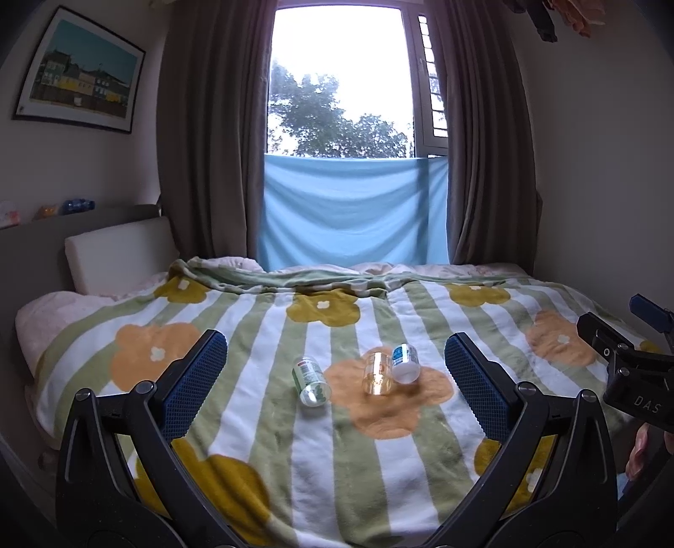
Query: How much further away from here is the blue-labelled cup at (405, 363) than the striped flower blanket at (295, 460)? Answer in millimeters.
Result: 178 mm
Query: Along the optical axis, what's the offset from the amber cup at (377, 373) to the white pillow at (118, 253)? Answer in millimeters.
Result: 265 mm
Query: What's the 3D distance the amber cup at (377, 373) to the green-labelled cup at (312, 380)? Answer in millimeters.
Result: 138 mm
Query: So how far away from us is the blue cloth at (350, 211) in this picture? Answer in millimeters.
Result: 1381 mm
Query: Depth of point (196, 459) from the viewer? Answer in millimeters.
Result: 270 mm
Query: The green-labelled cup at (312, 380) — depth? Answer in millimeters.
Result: 435 mm
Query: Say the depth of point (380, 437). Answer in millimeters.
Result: 363 mm
